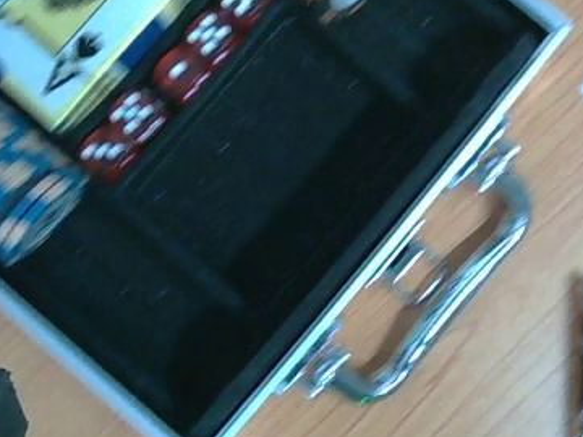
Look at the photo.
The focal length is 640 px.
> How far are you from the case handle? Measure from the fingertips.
The gap from the gripper tips to the case handle is around 0.16 m.
